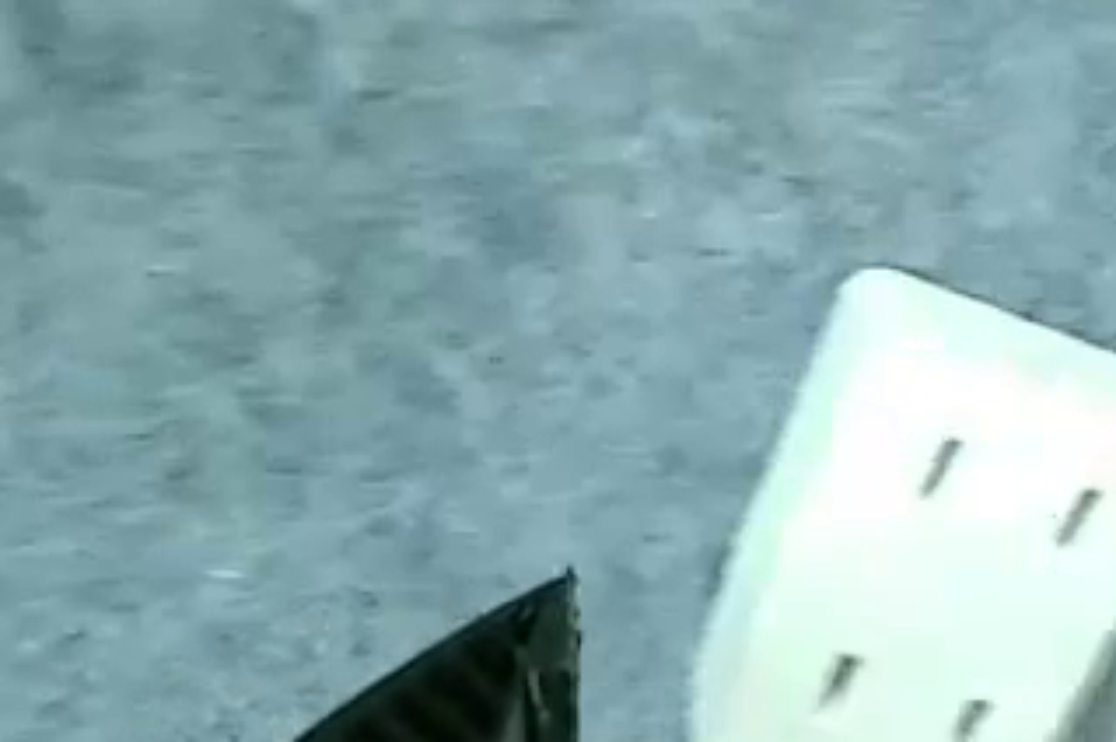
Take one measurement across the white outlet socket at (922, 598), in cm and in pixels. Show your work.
Actual size ≈ 3.3 cm
Endpoints: (744, 523), (1101, 674)
Size in pixels = sqrt((1101 - 744)^2 + (674 - 523)^2) = 388 px
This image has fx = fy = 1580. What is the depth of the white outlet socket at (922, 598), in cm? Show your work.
Distance = focal length * actual size / size in pixels = 1580 * 3.3 / 388 = 13.4 cm
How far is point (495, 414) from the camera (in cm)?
14.5
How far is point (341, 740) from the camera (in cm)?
10.6
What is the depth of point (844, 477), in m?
0.13
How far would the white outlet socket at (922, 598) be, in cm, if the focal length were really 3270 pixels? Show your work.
Distance = focal length * actual size / size in pixels = 3270 * 3.3 / 388 = 27.8 cm
